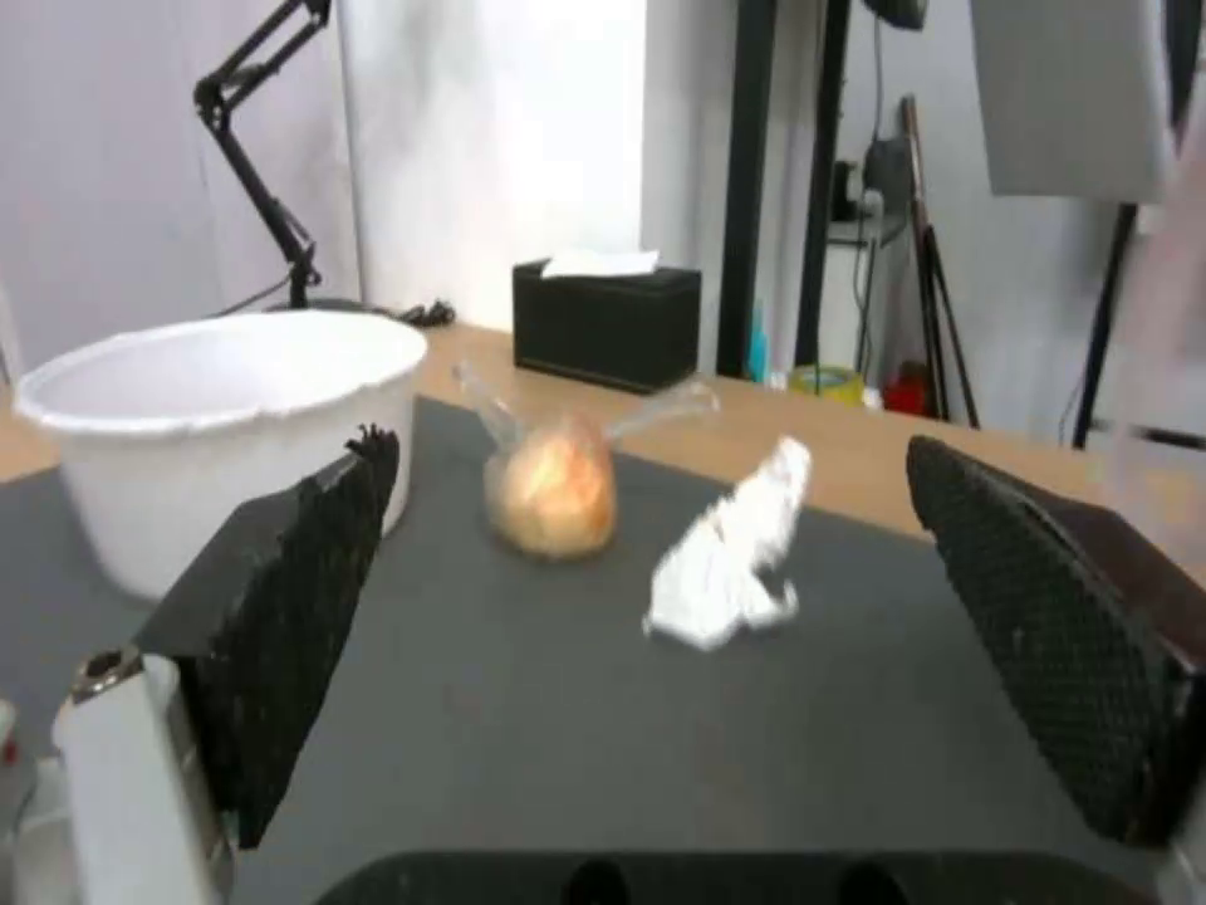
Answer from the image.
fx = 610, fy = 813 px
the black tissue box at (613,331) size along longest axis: 0.232 metres
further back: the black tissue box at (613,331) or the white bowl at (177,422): The black tissue box
